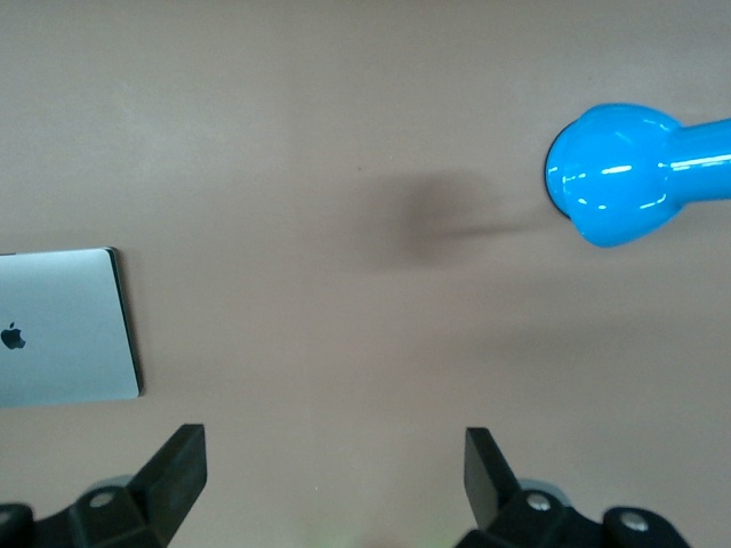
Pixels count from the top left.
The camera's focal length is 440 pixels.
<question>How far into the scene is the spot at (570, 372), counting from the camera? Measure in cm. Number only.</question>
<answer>63.1</answer>
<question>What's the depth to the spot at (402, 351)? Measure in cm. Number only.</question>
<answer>61.7</answer>
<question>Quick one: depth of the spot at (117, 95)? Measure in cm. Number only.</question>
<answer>54.5</answer>
